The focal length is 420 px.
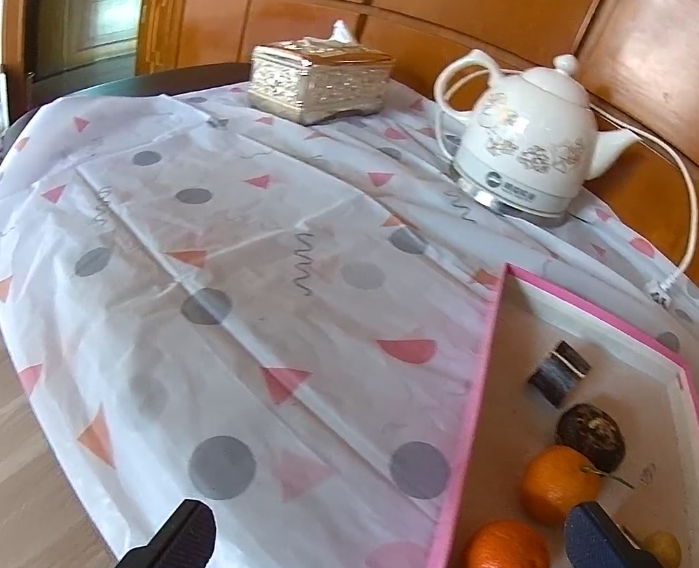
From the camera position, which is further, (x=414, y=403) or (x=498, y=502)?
(x=414, y=403)

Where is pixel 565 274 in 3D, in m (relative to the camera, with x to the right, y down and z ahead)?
(0.193, -0.016, 0.345)

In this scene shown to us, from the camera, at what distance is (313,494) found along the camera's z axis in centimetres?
16.9

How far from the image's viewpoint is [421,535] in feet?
0.531

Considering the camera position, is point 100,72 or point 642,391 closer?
point 642,391

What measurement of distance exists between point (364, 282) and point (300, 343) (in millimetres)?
78

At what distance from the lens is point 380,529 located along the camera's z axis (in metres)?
0.162

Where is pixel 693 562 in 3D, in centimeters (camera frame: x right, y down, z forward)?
(22.0, 16.3, 15.3)

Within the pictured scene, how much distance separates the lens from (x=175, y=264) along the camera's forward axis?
0.270 m

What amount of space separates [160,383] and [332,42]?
1.714 feet

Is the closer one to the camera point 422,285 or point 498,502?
point 498,502

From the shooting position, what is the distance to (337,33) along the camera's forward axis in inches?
21.10

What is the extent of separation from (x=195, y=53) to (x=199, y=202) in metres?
1.064

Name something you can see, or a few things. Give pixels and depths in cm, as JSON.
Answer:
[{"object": "loose plug", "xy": [661, 294], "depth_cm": 37.4}]

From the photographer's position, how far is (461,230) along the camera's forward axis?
376 mm

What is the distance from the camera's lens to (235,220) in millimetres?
327

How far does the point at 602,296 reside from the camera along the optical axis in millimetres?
336

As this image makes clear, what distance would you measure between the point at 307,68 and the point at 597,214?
413 millimetres
